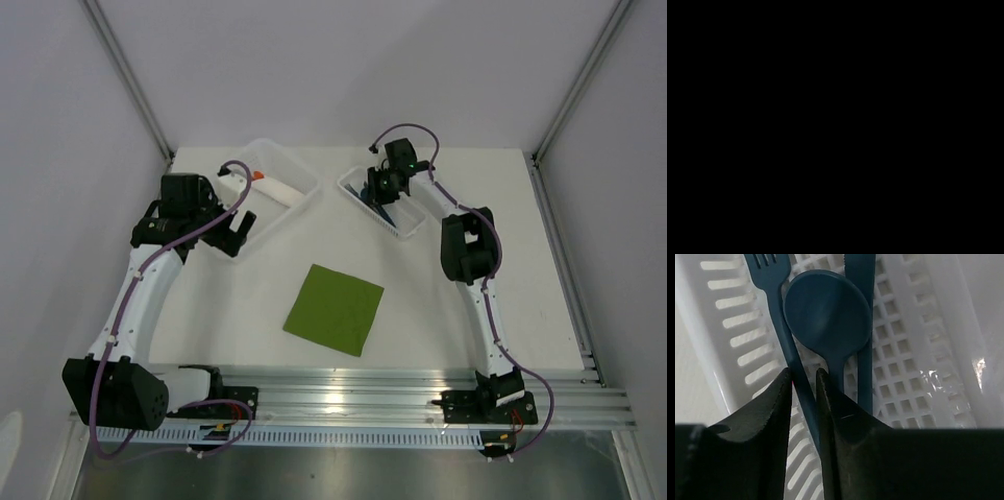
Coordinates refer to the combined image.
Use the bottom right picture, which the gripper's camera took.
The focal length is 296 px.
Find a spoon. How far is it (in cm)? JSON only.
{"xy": [826, 314], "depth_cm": 13.2}
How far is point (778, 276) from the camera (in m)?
0.14
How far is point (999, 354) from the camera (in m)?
0.13
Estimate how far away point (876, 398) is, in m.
0.15
